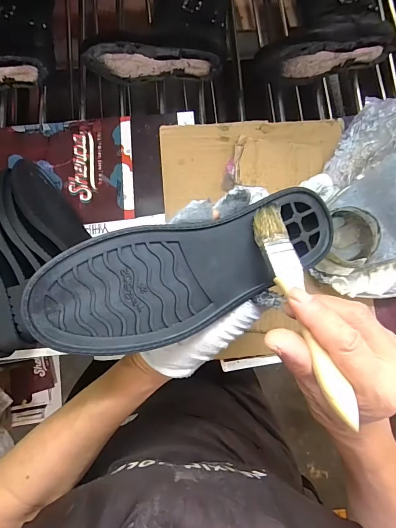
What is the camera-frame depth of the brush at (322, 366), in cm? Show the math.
Edges: (262, 207), (353, 429)
True span across the line of sight ≈ 15.4 cm
Span in pixels = √((353 − 262)² + (429 − 207)²) = 240 px
Focal length ≈ 340 px
Distance from the camera = focal length × true span ÷ span in pixels = 340 × 15.4 ÷ 240 = 21.8 cm
